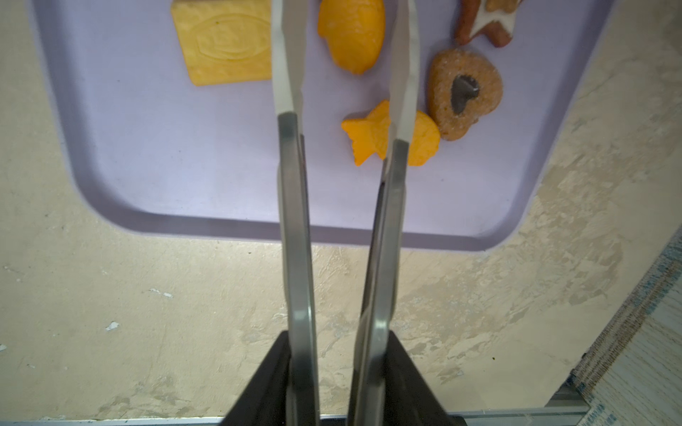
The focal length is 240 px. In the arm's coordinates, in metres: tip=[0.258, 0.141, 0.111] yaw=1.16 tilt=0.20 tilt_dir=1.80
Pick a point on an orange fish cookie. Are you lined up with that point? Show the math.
Orange fish cookie: at (351, 21)
Spot straight below the gripper: (320, 241)
Offset right in the image ≈ 0.018 m
Offset up in the image ≈ 0.126 m
Image right, in the arm's axes = (cos(yaw), sin(yaw)) = (cos(1.16), sin(1.16)) = (0.399, 0.917)
Image up, in the arm's axes = (-sin(yaw), cos(yaw)) = (-0.917, 0.399)
Move = offset right × image right + offset up × image up = 0.018 × (0.399, 0.917) + 0.126 × (-0.917, 0.399) = (-0.108, 0.067) m
Target = tip + move = (0.258, 0.141) + (-0.108, 0.067) = (0.150, 0.208) m
Distance to move = √((-0.108)² + 0.067²) = 0.127 m
Lined up (within 0.02 m)? 0.127 ≥ 0.02, so no
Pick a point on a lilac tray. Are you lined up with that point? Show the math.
Lilac tray: at (171, 151)
Spot straight below the gripper: (320, 241)
Offset right in the image ≈ -0.093 m
Offset up in the image ≈ 0.060 m
Image right, in the arm's axes = (cos(yaw), sin(yaw)) = (cos(1.16), sin(1.16)) = (0.399, 0.917)
Image up, in the arm's axes = (-sin(yaw), cos(yaw)) = (-0.917, 0.399)
Move = offset right × image right + offset up × image up = -0.093 × (0.399, 0.917) + 0.060 × (-0.917, 0.399) = (-0.092, -0.061) m
Target = tip + move = (0.258, 0.141) + (-0.092, -0.061) = (0.166, 0.080) m
Distance to move = √((-0.092)² + (-0.061)²) = 0.110 m
Lined up (within 0.02 m)? 0.110 ≥ 0.02, so no
